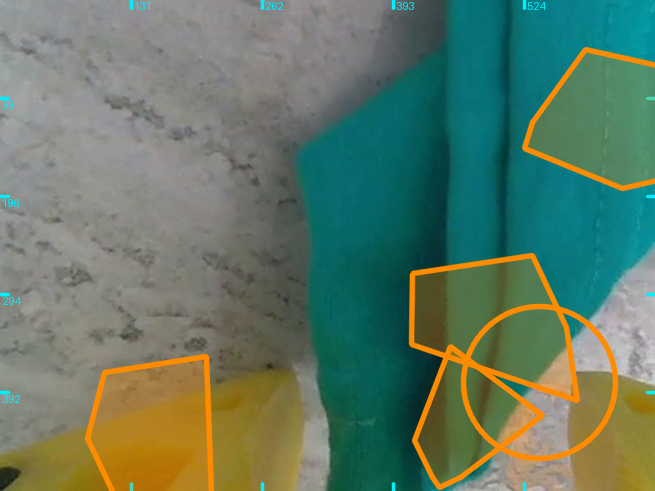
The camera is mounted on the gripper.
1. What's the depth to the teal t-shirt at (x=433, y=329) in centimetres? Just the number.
9.3
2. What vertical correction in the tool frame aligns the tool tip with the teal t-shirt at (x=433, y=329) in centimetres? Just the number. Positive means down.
-1.0
